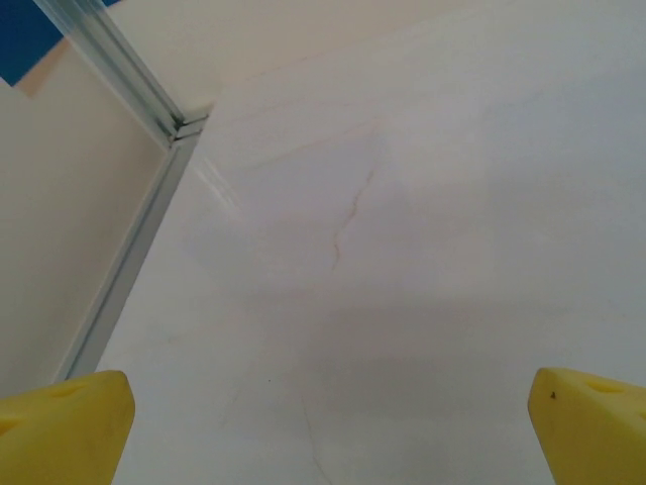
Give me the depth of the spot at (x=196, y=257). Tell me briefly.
Roughly 322 millimetres from the viewpoint.
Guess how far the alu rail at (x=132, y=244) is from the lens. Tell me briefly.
It's roughly 408 millimetres from the lens.
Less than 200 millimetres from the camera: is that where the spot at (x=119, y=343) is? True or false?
False.
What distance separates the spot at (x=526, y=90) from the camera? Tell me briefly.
Estimated at 295 millimetres.
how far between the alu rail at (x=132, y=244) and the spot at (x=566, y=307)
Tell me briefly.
Approximately 384 millimetres.
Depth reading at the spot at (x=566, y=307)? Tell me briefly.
192 millimetres.
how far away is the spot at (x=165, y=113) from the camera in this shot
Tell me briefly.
About 529 millimetres from the camera.
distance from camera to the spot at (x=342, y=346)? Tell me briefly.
I'd say 225 millimetres.
